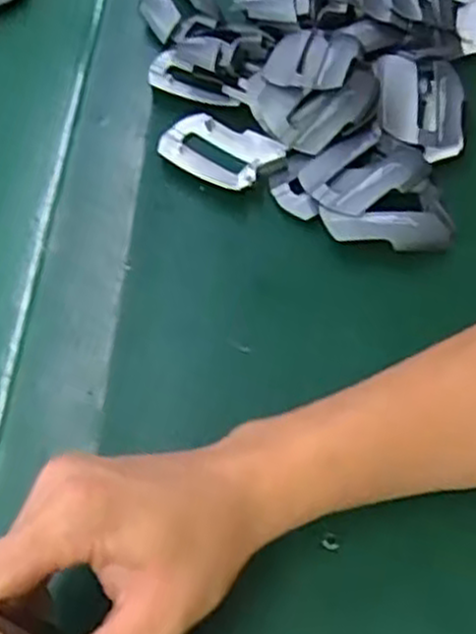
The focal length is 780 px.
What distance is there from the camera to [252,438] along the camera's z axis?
0.34 metres

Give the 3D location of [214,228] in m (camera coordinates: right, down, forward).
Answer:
(-0.014, -0.054, 0.475)

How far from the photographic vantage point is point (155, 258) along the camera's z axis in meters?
0.47

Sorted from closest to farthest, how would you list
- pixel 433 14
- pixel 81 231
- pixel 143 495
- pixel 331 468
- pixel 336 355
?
pixel 143 495, pixel 331 468, pixel 336 355, pixel 81 231, pixel 433 14

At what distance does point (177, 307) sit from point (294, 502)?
0.16 meters

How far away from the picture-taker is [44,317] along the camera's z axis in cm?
45.5

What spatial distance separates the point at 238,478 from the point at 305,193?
0.21 meters

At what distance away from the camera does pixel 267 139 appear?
513 mm

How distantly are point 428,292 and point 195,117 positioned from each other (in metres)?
0.19

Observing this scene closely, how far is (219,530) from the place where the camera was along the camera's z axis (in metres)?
0.30

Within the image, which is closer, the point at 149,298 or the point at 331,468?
the point at 331,468

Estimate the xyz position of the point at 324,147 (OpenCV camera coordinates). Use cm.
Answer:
(5.5, -10.9, 49.8)

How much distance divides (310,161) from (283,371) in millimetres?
142

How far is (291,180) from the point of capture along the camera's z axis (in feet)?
1.61

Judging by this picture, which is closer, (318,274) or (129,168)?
(318,274)

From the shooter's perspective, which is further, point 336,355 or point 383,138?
point 383,138

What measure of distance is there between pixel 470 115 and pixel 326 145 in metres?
0.10

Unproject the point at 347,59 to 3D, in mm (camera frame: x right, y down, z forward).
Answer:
(71, -167, 497)

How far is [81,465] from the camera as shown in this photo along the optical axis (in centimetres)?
29.9

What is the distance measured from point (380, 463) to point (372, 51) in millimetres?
313

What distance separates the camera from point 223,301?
1.476 feet

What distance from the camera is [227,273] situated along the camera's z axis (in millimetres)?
461

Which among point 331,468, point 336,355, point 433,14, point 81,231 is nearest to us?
point 331,468
